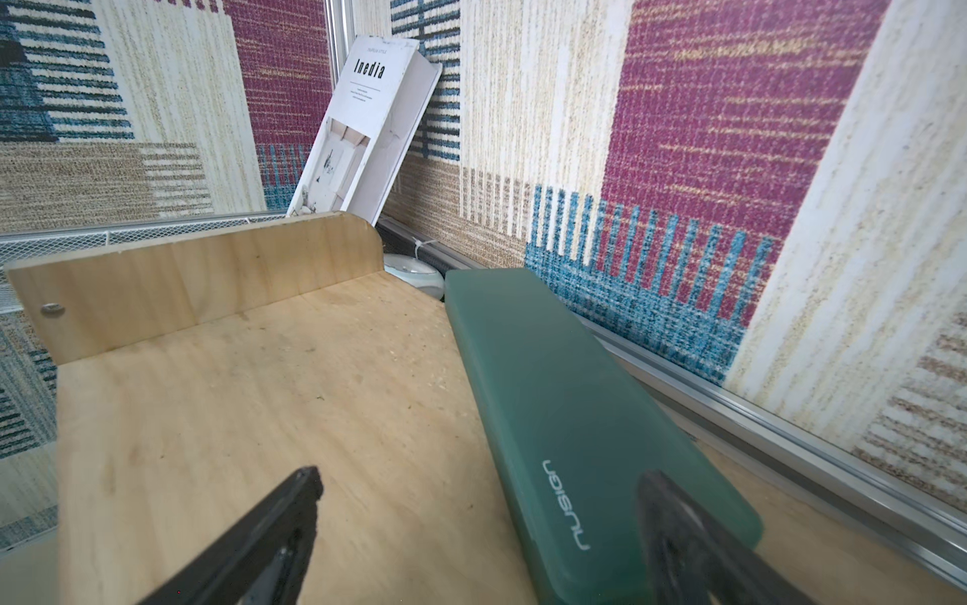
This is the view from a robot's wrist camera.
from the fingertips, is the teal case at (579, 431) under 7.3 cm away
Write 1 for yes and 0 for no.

1

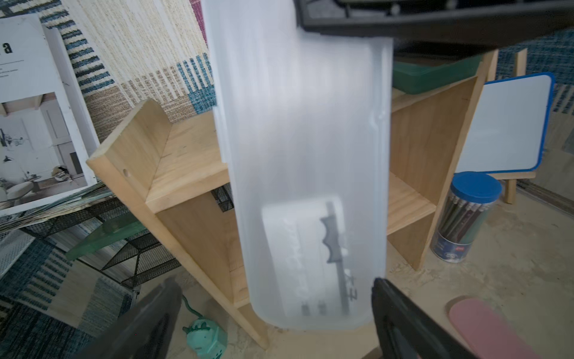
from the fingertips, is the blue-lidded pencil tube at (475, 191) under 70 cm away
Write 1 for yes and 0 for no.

1

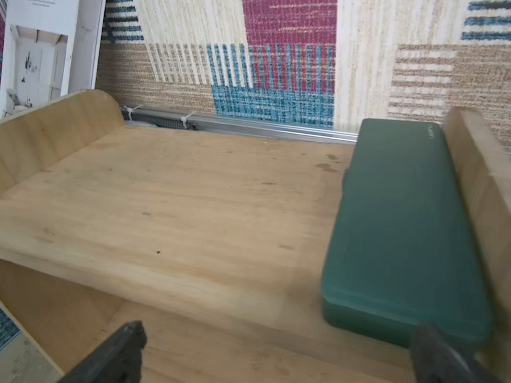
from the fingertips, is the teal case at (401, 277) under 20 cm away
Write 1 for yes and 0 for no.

1

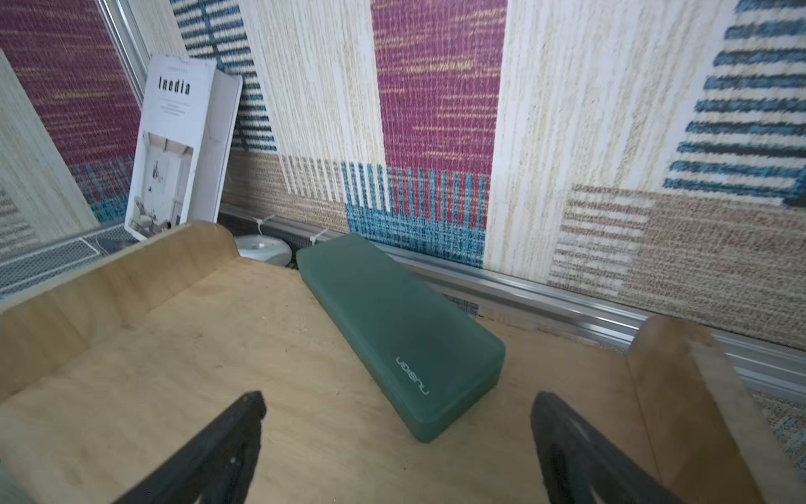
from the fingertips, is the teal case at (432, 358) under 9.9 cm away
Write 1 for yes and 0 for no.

1

